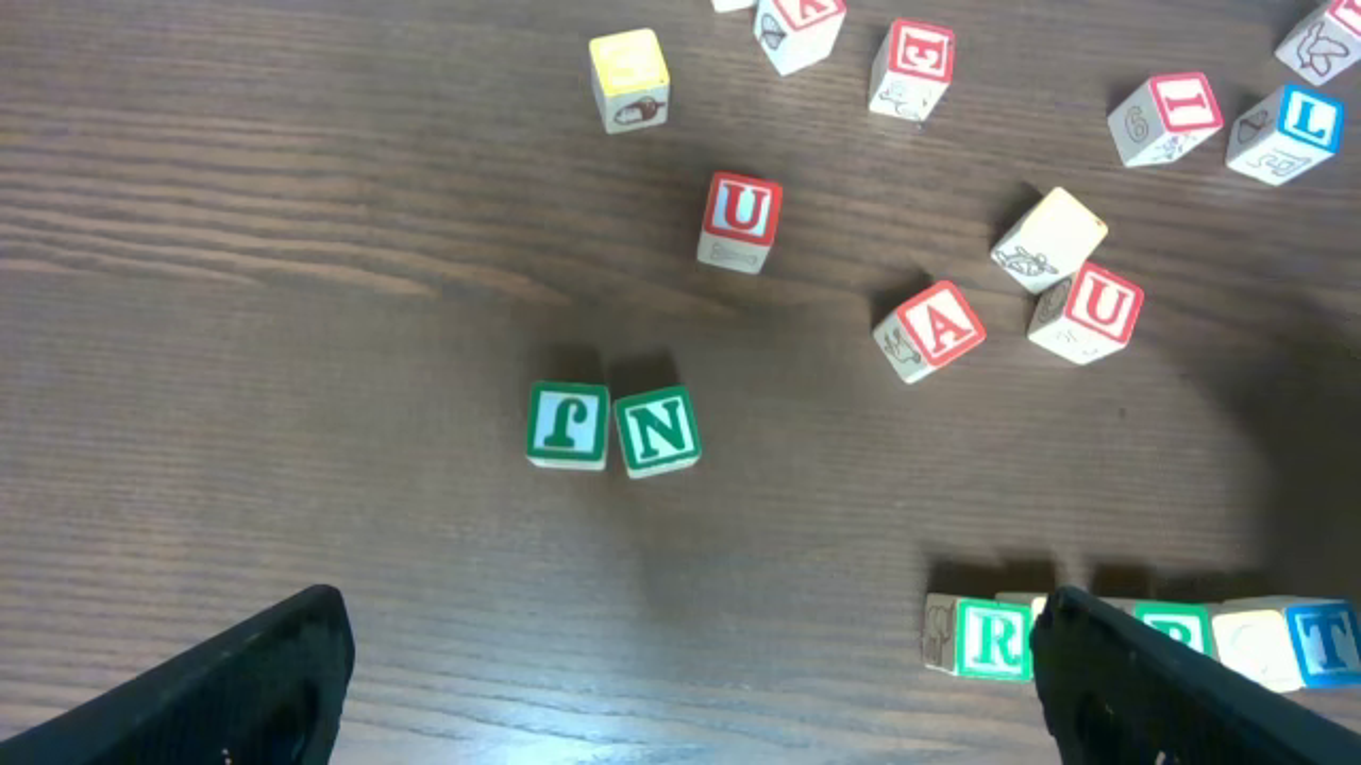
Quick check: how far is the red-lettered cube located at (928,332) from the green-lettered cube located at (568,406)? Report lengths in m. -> 0.149 m
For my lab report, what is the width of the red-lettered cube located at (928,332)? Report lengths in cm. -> 4.1 cm
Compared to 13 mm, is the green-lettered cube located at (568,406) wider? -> Yes
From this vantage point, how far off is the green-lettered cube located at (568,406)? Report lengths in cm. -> 26.8 cm
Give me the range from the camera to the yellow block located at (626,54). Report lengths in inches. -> 12.0 in
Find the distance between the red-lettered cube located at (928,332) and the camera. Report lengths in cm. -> 28.5 cm
